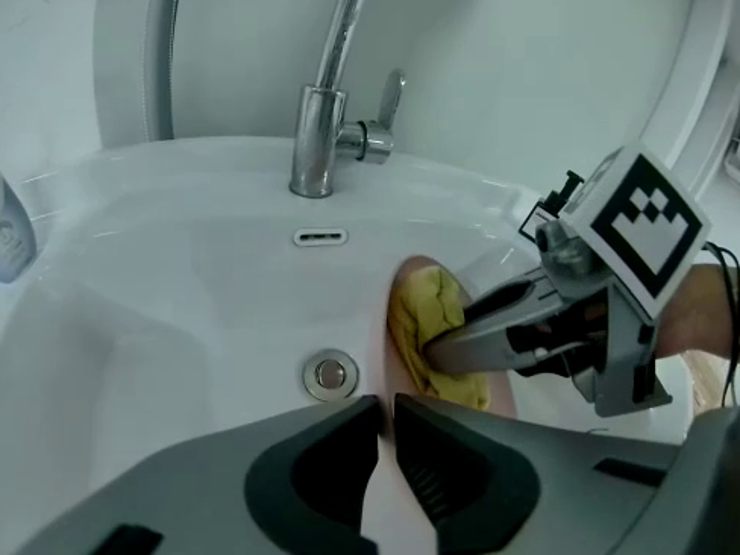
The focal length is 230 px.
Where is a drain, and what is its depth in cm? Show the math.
Position in the image: (329, 375)
Opposite edges: (302, 375), (357, 375)
Apparent size = 357 − 302 = 55 px
Real size ≈ 6.2 cm
Depth = focal length × real size / apparent size = 230 × 6.2 / 55 = 25.9 cm
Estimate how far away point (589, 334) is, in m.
0.10
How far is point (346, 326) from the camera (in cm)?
28.2
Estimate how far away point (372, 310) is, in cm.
29.5
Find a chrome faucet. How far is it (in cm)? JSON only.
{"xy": [323, 134], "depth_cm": 18.8}
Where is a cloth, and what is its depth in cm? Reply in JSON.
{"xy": [428, 302], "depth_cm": 15.6}
